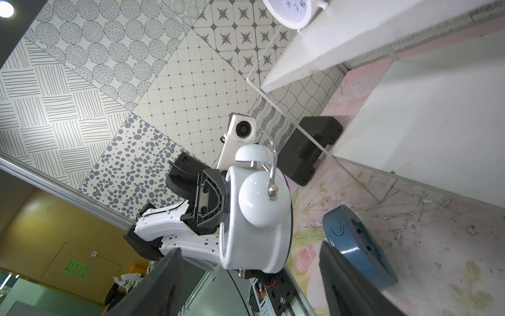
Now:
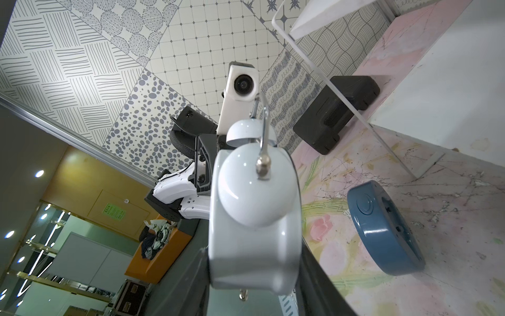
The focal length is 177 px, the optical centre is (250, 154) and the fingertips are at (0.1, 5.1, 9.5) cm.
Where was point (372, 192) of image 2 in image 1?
[342, 215]
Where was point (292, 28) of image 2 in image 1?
[264, 83]
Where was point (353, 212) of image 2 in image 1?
[328, 235]
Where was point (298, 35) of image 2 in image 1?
[268, 89]
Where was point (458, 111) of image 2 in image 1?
[392, 142]
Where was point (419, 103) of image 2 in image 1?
[366, 137]
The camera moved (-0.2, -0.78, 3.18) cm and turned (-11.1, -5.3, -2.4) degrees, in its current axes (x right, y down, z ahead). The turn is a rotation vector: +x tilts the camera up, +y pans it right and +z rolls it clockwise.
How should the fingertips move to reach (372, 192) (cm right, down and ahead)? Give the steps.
Match in image 1: (342, 215)
Lens distortion: small
Without the rotation = (342, 215) rotated by (11.1, 5.3, 2.4) degrees = (357, 185)
Shift in x = 357 - 372 = -15 px
Pixels from centre = 357 - 250 = 107 px
Depth = (focal length · move right - pixels from centre · move ahead) / shift = (177 · (-0.2) - 107 · 3.18) / (-15) = (-35.4 - 340.26) / (-15) = -375.66 / (-15) = 25.0 cm
Right of the camera ≈ 17.3 cm
Down from the camera ≈ 5.0 cm
From the fingertips = (right, down, depth) - fingertips = (17.3, 5.0, 25.0) - (0.1, 5.1, 9.5) = (17.2, -0.1, 15.5) cm
Would the fingertips close on that exact spot? no
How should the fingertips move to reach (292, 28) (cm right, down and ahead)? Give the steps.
Match in image 1: (264, 83)
Lens distortion: small
Without the rotation = (264, 83) rotated by (11.1, 5.3, 2.4) degrees = (287, 39)
Shift in y = 39 - 28 = 11 px
Pixels from centre = 39 - 154 = -115 px
Depth = (focal length · move down - pixels from centre · move ahead) / shift = (177 · (-0.78) - (-115) · 3.18) / 11 = (-138.06 - (-365.7)) / 11 = 227.64 / 11 = 20.7 cm
Right of the camera ≈ 5.0 cm
Down from the camera ≈ -13.7 cm
From the fingertips = (right, down, depth) - fingertips = (5.0, -13.7, 20.7) - (0.1, 5.1, 9.5) = (4.9, -18.8, 11.2) cm
Would the fingertips close on that exact spot? no
